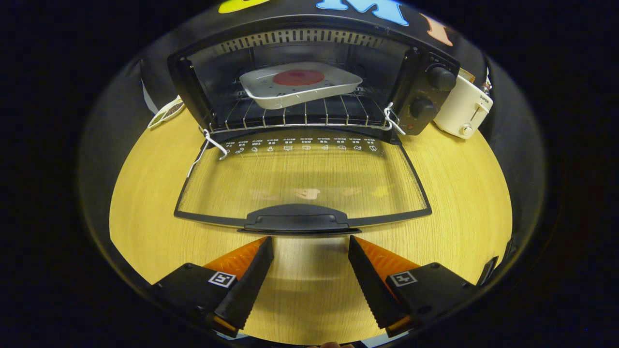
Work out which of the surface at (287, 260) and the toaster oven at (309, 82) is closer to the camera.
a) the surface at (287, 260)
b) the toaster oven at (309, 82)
a
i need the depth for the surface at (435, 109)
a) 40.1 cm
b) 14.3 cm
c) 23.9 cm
b
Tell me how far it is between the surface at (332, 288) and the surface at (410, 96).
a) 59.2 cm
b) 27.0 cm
b
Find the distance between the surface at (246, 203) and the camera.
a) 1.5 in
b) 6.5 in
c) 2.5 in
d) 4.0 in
b
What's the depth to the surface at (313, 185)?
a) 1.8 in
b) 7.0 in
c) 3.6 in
b
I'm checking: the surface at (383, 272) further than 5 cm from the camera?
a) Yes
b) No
a
